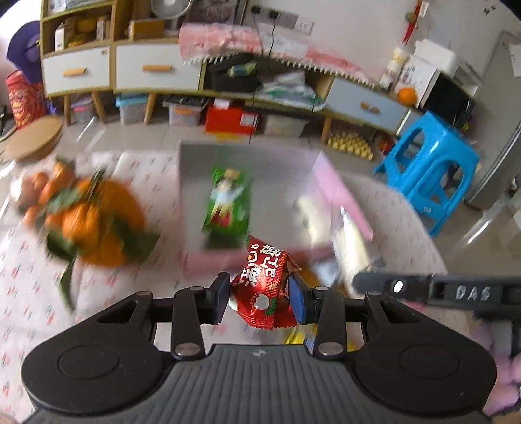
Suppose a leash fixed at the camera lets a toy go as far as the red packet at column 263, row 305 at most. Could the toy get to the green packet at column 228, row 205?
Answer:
No
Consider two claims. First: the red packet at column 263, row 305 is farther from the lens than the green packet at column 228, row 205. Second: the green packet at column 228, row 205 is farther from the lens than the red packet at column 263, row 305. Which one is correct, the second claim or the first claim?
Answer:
The second claim
